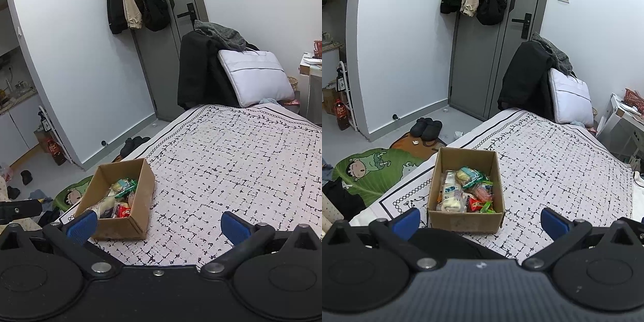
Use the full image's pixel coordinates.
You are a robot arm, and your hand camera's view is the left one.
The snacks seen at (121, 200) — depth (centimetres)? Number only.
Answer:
50.4
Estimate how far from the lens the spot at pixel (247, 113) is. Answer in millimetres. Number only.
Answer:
710
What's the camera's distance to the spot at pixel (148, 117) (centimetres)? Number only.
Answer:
192.1
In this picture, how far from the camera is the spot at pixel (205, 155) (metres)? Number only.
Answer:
0.604
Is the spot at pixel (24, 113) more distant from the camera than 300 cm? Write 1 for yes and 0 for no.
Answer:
0
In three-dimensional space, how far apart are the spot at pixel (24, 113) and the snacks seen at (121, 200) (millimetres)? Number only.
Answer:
2336
